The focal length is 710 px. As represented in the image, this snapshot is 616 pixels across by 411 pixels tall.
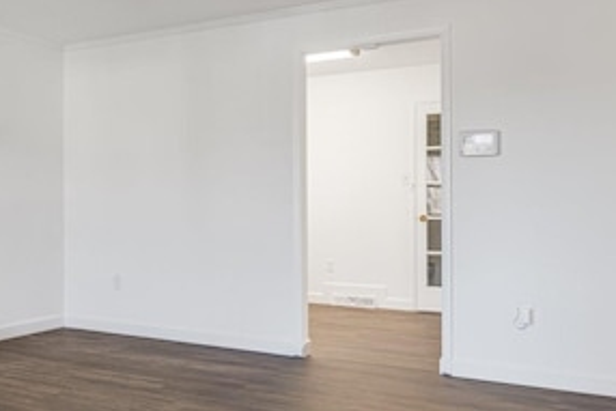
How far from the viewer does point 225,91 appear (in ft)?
18.4

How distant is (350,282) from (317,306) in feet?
1.54

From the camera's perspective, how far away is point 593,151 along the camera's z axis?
4.65 metres

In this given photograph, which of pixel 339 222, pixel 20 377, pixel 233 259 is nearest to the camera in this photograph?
pixel 20 377

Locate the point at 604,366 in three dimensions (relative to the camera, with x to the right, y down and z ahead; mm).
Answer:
(1699, 961, 4636)

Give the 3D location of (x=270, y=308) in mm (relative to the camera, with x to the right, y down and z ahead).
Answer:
(-306, 789, 5455)

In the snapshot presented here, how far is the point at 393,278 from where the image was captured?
813cm

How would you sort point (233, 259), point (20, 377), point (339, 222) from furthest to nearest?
point (339, 222) > point (233, 259) > point (20, 377)

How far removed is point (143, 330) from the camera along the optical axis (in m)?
5.88

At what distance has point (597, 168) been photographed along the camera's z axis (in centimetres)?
465

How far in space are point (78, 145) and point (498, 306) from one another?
3710 millimetres

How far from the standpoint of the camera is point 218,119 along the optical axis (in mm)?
5638

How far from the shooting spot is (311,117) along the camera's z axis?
339 inches

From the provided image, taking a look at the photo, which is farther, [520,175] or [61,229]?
[61,229]

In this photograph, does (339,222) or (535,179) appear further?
(339,222)

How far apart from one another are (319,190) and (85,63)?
11.1 ft

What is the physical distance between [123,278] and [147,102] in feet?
5.05

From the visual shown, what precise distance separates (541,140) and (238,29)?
7.63 ft

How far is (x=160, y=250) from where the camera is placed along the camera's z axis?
5.83 metres

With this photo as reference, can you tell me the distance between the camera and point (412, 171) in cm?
816

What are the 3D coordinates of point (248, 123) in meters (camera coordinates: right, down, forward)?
(-0.48, -0.63, 5.54)

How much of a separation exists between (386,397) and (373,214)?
161 inches
